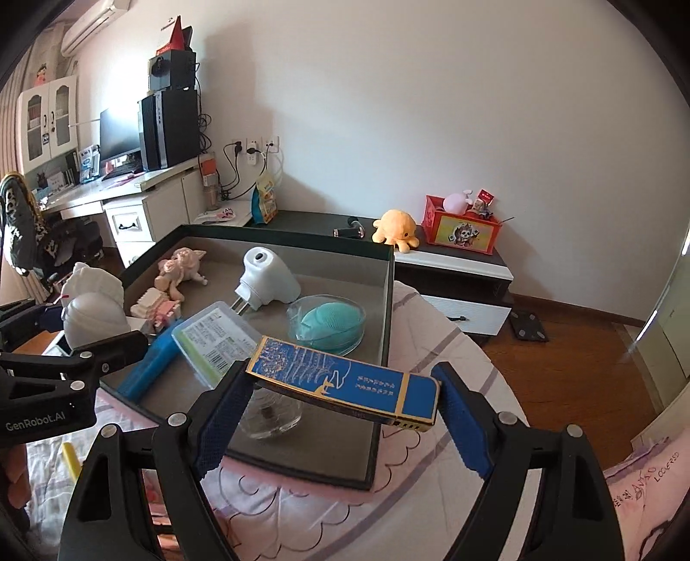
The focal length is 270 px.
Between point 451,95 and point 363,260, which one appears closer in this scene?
point 363,260

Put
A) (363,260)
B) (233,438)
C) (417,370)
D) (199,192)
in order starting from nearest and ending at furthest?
(233,438)
(417,370)
(363,260)
(199,192)

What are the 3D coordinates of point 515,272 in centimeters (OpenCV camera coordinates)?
(105.7, -14.0, 133.9)

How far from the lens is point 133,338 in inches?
4.68

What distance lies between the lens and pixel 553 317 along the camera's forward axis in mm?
1373

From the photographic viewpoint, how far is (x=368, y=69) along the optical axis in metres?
0.848

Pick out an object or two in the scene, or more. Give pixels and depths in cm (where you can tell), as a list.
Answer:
- small glass bottle [270,414]
- blue-and-gold flat box [345,384]: 9.7 cm

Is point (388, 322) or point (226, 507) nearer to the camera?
point (226, 507)

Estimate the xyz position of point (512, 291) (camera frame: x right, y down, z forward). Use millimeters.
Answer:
(1087, -22, 1424)

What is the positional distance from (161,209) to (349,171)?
86.4cm

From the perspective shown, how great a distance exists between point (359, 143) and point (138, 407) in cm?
124.1

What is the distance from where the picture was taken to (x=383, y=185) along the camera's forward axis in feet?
3.872

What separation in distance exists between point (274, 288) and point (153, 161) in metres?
1.142

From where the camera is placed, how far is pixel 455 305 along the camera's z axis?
1.058 metres

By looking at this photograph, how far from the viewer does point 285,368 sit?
0.338 ft

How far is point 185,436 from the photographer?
0.061 m

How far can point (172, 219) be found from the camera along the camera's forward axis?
0.971m

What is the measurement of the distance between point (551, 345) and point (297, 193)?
65.83 inches
